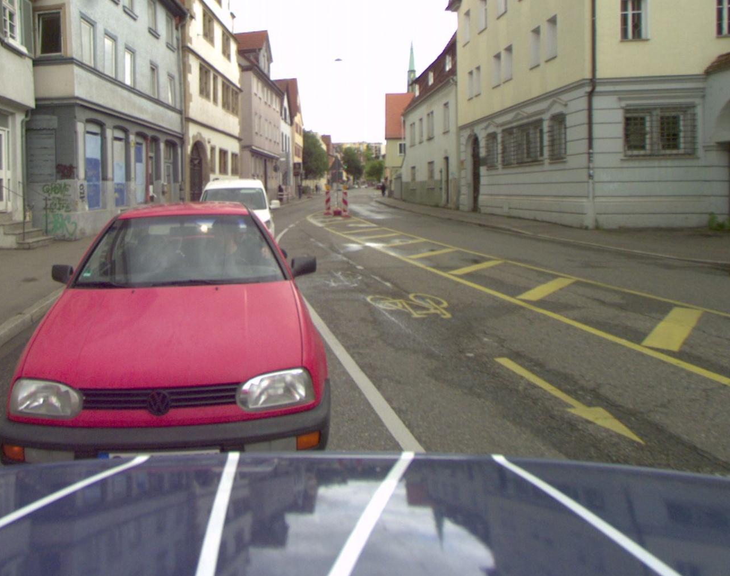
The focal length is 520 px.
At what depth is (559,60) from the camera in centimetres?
1806

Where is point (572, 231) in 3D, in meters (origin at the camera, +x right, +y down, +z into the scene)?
(6.06, -1.92, 18.07)

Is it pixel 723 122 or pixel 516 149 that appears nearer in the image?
pixel 723 122

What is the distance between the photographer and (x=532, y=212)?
21.0 m

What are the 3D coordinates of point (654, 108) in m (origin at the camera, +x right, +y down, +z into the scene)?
(8.28, -5.50, 17.37)

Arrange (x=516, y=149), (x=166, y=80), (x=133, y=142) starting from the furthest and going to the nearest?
(x=516, y=149), (x=166, y=80), (x=133, y=142)

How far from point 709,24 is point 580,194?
587 centimetres

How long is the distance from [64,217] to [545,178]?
1620 cm

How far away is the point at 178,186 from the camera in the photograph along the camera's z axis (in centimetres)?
2163

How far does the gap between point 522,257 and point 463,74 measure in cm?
1756

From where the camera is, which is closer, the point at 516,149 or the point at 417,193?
the point at 516,149

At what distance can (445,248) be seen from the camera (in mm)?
13901

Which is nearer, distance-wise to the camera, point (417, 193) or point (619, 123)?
point (619, 123)

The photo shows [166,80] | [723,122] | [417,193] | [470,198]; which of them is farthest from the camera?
[417,193]

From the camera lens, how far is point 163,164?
19248 millimetres

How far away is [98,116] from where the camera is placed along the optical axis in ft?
43.8

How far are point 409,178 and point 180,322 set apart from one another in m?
40.2

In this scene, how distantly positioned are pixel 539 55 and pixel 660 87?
4.25 meters

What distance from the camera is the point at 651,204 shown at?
17.7 meters

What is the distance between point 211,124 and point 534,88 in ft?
50.0

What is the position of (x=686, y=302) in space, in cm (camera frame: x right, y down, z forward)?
(418, 8, 857)

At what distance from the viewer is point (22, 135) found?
1112 cm

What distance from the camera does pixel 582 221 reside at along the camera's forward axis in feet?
58.3
